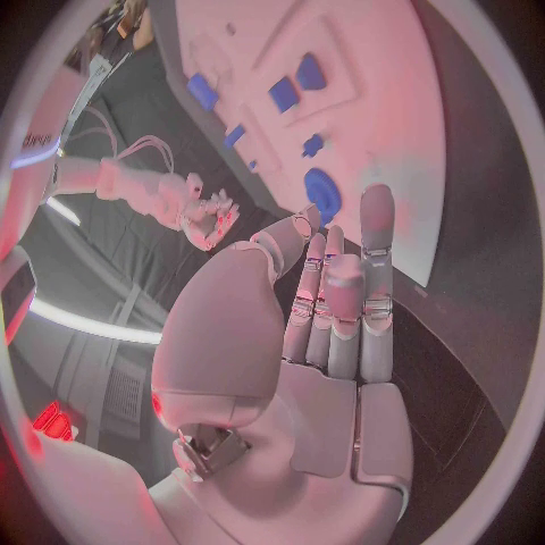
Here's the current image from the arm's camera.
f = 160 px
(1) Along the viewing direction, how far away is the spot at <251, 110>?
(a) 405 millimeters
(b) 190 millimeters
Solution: b
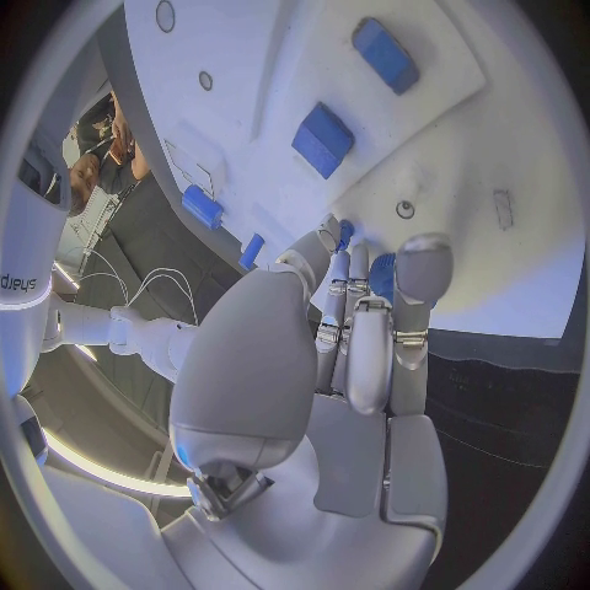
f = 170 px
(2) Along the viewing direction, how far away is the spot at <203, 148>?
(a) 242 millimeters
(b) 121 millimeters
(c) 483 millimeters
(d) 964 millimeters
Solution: b
